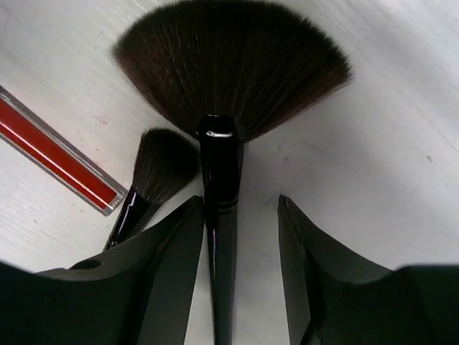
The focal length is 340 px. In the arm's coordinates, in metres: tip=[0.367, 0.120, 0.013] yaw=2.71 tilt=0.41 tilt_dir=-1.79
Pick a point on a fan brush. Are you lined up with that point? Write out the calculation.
Fan brush: at (229, 66)
Where the gripper would land: (240, 203)
Gap right in the image ≈ -0.003 m
Gap up in the image ≈ 0.060 m
Image right, in the arm's axes = (cos(yaw), sin(yaw)) = (cos(2.71), sin(2.71)) = (-0.908, 0.418)
Image up, in the arm's axes = (-sin(yaw), cos(yaw)) = (-0.418, -0.908)
Move = gap right × image right + gap up × image up = -0.003 × (-0.908, 0.418) + 0.060 × (-0.418, -0.908) = (-0.022, -0.056) m
New position = tip + move = (0.367, 0.120) + (-0.022, -0.056) = (0.345, 0.064) m
Length of the move = √((-0.022)² + (-0.056)²) = 0.060 m
Lined up (within 0.02 m)? 0.060 ≥ 0.02, so no
